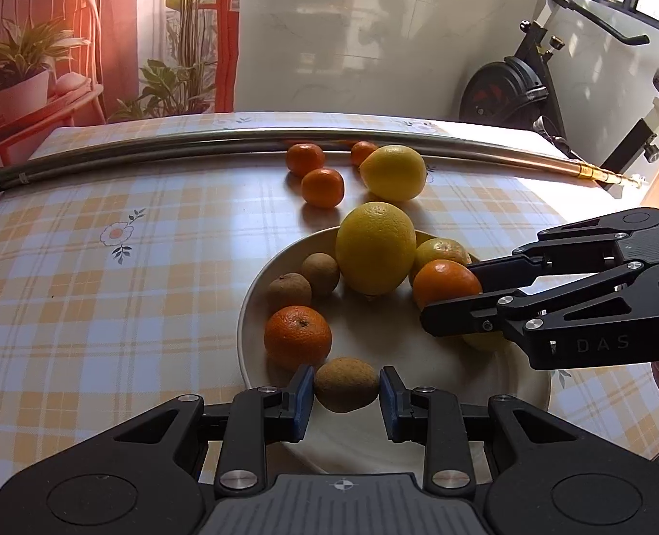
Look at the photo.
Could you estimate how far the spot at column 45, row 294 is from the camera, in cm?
Close to 21.4 cm.

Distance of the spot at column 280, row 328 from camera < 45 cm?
yes

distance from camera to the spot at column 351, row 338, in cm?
Approximately 22.3 cm.

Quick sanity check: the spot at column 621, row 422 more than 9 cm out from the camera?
yes

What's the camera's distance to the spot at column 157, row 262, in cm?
Its depth is about 25.3 cm.

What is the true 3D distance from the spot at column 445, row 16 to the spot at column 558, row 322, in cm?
Best guess: 158.8 cm.

